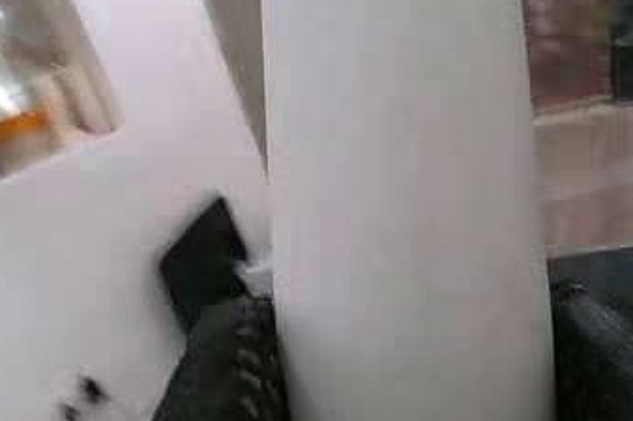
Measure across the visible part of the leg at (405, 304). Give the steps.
Real span ≈ 2.9 cm
Edges: (276, 311), (548, 298)
Apparent span = sqrt((548 - 276)^2 + (311 - 298)^2) = 272 px
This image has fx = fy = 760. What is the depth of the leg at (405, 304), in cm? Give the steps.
Depth = focal length * real span / apparent span = 760 * 2.9 / 272 = 8.1 cm
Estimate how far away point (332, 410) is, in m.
0.077
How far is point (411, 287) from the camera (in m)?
0.075
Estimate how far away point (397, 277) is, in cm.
7.5
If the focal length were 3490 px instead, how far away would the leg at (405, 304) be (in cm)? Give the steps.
Depth = focal length * real span / apparent span = 3490 * 2.9 / 272 = 37.2 cm
